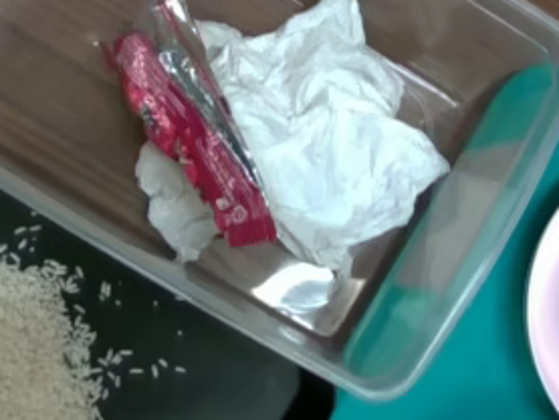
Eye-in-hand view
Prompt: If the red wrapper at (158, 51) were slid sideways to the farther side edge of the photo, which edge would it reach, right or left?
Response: right

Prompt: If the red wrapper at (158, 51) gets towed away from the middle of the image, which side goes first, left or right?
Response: left

